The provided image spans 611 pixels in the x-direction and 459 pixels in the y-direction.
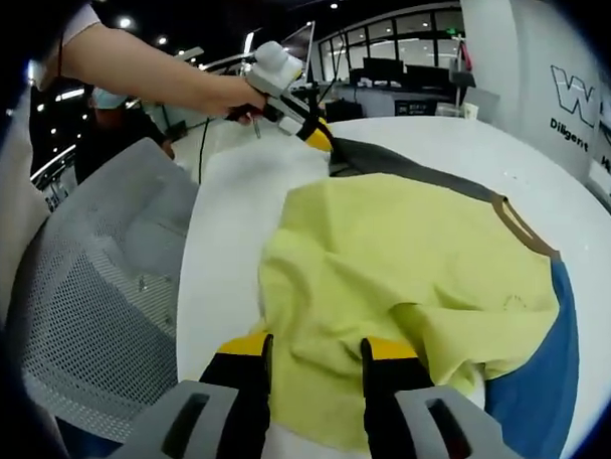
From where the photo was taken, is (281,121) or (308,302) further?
(281,121)

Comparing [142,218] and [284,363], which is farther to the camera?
[142,218]

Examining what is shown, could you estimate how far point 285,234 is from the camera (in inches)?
7.57

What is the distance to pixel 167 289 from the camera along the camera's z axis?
0.20 m

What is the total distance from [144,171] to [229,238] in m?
0.20

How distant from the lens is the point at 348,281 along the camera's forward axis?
0.14m

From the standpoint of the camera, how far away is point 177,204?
0.31 meters

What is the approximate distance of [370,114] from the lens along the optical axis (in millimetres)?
2147

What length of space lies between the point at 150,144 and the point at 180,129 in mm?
6323

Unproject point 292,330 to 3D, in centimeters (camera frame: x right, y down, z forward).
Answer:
(-0.9, 6.6, 12.9)

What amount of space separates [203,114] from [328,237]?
27.7 cm

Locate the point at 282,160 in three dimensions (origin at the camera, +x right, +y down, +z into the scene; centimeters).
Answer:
(-4.5, -13.7, 40.6)

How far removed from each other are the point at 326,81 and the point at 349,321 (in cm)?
675.6

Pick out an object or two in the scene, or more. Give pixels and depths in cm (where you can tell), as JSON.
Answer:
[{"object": "blue template", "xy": [538, 380]}, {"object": "sweatshirt", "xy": [402, 270], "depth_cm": 16.8}]

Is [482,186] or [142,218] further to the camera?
[482,186]

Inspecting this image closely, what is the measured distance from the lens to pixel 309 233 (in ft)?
0.63

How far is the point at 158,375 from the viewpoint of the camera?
11.6 cm

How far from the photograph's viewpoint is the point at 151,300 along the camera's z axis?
0.17 meters
